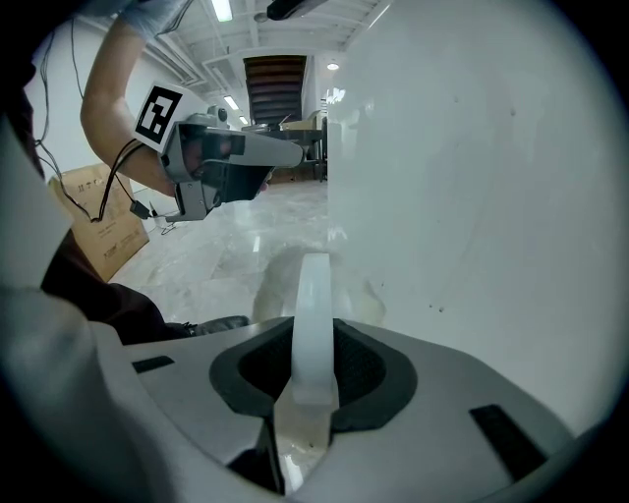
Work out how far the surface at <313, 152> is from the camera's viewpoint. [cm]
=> 277.5 centimetres or so.
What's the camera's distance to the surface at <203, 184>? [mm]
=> Around 137 millimetres.
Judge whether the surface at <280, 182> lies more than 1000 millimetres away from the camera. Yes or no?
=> yes
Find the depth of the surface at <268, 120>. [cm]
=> I'd estimate 338.9 centimetres.
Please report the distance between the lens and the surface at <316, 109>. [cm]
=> The depth is 235.2 centimetres.
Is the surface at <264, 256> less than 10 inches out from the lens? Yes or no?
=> no
